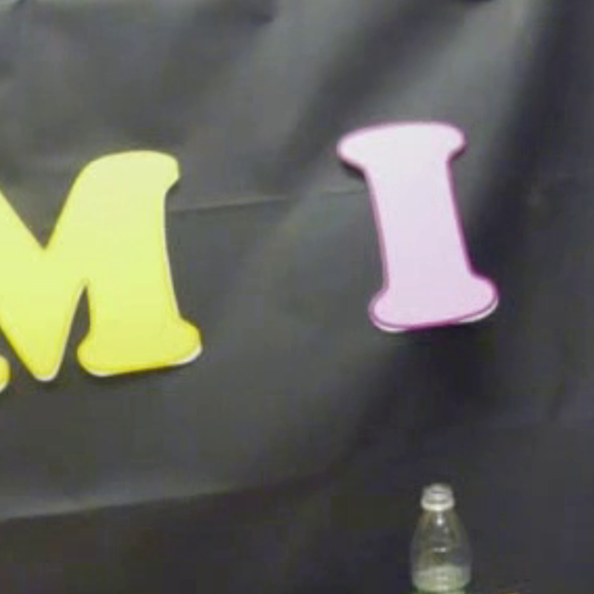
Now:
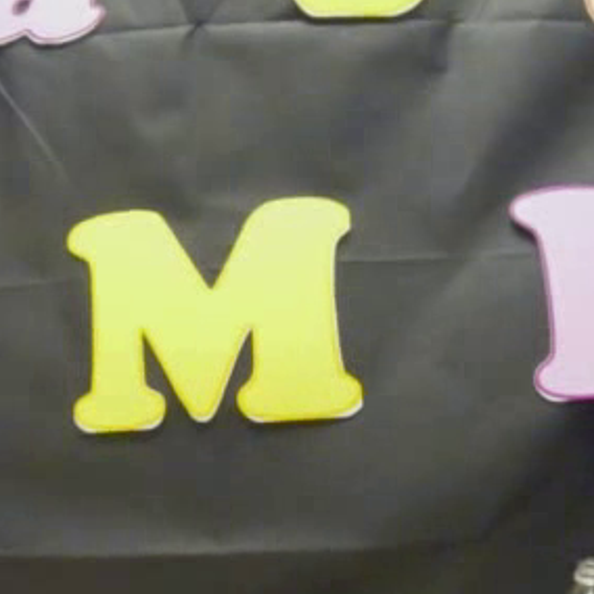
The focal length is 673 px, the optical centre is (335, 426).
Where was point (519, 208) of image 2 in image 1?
[347, 146]
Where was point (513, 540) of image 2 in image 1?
[365, 474]
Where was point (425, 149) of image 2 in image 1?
[253, 97]
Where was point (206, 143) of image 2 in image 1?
[35, 108]
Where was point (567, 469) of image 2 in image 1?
[413, 400]
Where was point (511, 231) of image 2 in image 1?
[340, 169]
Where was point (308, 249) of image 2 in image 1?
[138, 202]
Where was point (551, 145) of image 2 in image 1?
[380, 85]
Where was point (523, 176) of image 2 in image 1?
[352, 117]
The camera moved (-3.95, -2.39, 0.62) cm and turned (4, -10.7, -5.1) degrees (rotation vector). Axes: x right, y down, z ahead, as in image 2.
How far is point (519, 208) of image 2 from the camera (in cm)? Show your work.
In image 1: (347, 146)
Lens distortion: too large to triangulate
Depth ≈ 81.4 cm
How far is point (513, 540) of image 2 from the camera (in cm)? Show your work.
In image 1: (365, 474)
Lens distortion: too large to triangulate
Depth ≈ 83.1 cm
